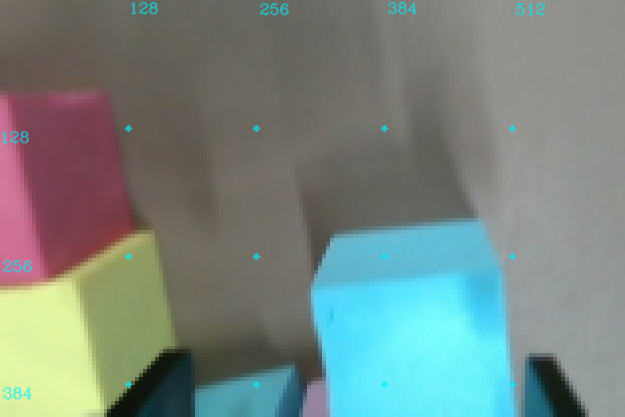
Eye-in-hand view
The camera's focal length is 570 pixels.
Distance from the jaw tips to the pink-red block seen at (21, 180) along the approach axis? Approx. 16 millimetres
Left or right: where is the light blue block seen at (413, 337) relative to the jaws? Right
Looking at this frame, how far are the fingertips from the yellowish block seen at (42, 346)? Approx. 104 millimetres
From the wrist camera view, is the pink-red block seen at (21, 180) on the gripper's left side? Yes
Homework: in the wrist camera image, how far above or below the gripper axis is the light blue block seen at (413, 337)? Up by 12 millimetres
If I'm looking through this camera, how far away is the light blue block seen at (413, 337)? Approx. 168 millimetres
